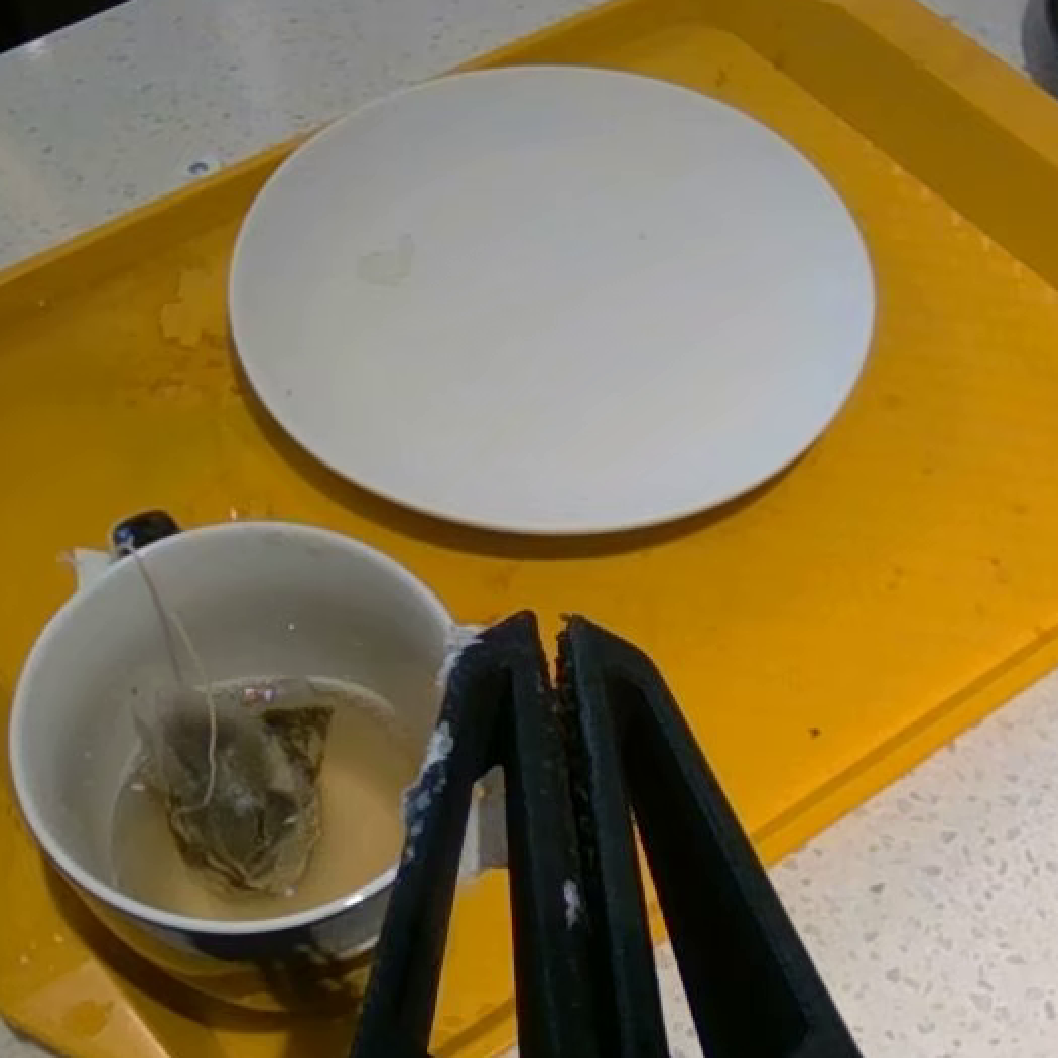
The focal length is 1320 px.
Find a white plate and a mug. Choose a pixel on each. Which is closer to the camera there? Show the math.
White plate: pixel (557, 277), depth ≈ 42.2 cm
Mug: pixel (297, 603), depth ≈ 28.2 cm
Depths: 28.2 < 42.2
Closer: mug
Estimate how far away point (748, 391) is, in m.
0.40
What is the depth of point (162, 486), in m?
0.39
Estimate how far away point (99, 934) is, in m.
0.30
